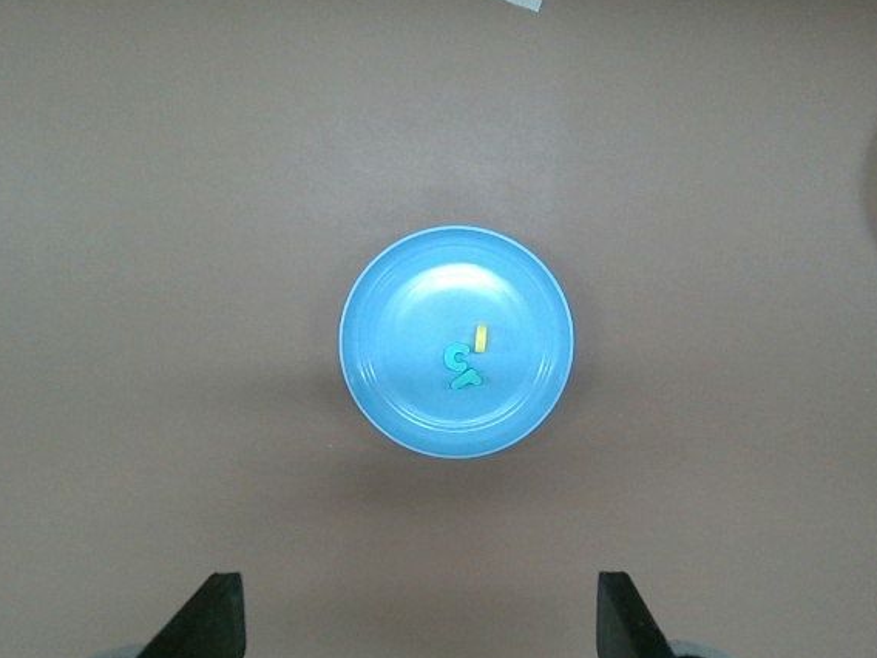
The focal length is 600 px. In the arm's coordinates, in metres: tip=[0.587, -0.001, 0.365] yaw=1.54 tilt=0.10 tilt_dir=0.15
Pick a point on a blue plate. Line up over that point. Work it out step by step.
Blue plate: at (457, 337)
Going straight down, the gripper lands at: (440, 354)
Offset right in the image ≈ 0.016 m
Offset up in the image ≈ 0.014 m
Image right, in the arm's axes = (cos(yaw), sin(yaw)) = (cos(1.54), sin(1.54)) = (0.031, 1.000)
Image up, in the arm's axes = (-sin(yaw), cos(yaw)) = (-1.000, 0.031)
Move = offset right × image right + offset up × image up = 0.016 × (0.031, 1.000) + 0.014 × (-1.000, 0.031) = (-0.014, 0.016) m
Target = tip + move = (0.587, -0.001) + (-0.014, 0.016) = (0.573, 0.015) m
Length of the move = √((-0.014)² + 0.016²) = 0.021 m
Lined up to begin with (within 0.02 m)? 0.021 ≥ 0.02, so no
